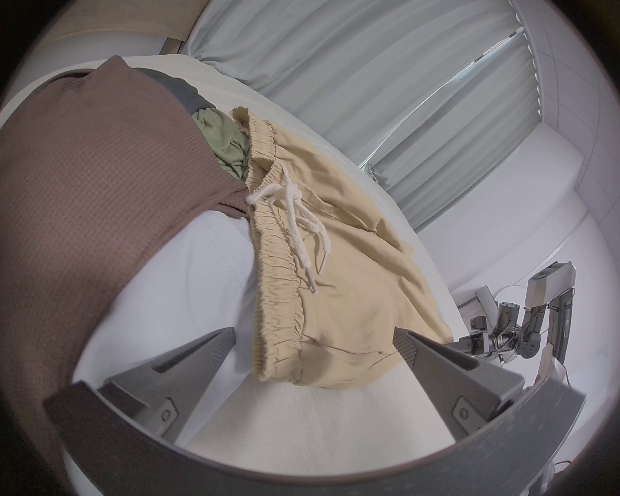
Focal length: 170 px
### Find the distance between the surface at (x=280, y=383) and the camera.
The surface at (x=280, y=383) sits about 90 millimetres away.

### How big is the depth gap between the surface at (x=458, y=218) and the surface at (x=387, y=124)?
701 millimetres farther.

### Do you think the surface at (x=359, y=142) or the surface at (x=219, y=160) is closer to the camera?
The surface at (x=219, y=160) is closest.

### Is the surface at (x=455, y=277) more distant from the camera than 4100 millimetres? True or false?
false

